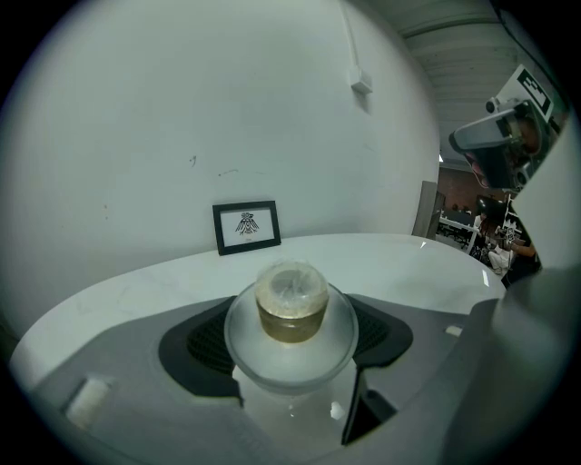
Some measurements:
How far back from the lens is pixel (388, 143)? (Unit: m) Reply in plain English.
The distance between the lens and pixel (388, 143) is 0.511 m.
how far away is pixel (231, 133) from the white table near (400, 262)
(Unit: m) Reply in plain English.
Straight-line distance, the white table near (400, 262) to pixel (231, 133): 0.518 m.
